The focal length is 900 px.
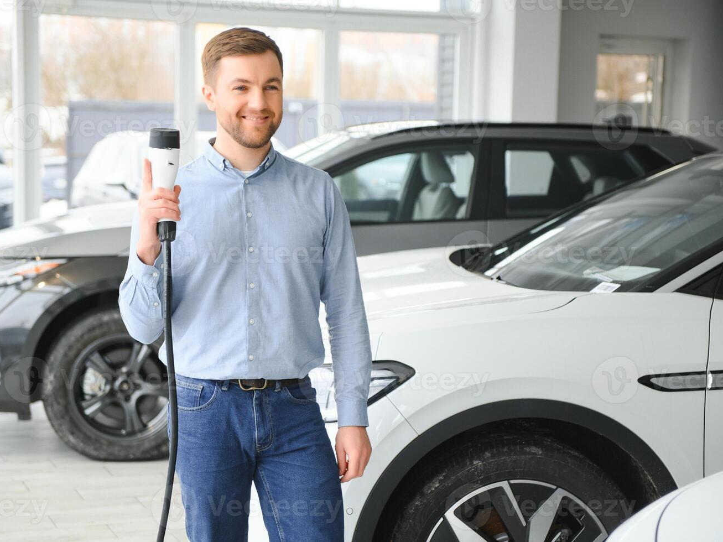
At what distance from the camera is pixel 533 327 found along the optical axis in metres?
2.59

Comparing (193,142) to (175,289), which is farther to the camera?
(193,142)

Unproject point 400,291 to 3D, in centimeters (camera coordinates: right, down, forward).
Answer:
(13, 7, 308)

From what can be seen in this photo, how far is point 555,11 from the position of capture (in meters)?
9.59

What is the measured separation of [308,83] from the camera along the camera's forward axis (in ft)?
31.9

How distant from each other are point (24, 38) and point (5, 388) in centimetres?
516

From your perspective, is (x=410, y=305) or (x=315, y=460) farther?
(x=410, y=305)

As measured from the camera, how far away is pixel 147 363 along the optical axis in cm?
465

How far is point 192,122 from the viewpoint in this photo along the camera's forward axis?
9.22 metres

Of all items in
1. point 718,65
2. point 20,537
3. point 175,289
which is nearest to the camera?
point 175,289

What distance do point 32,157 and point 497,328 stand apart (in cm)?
721

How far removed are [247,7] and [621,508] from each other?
782 centimetres

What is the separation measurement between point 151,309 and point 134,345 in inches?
112

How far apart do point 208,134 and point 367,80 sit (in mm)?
1914

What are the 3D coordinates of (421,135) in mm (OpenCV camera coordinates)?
(357, -808, 5395)

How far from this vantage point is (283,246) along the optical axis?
6.59ft

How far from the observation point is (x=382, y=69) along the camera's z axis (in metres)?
9.97

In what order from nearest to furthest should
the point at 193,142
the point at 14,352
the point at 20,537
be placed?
1. the point at 20,537
2. the point at 14,352
3. the point at 193,142

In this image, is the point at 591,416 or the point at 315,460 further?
the point at 591,416

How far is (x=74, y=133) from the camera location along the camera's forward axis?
8825mm

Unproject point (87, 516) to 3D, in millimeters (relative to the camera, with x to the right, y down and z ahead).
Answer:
(-1196, 1072, 3934)

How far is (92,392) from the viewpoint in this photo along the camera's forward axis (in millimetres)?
4686

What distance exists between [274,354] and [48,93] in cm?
756
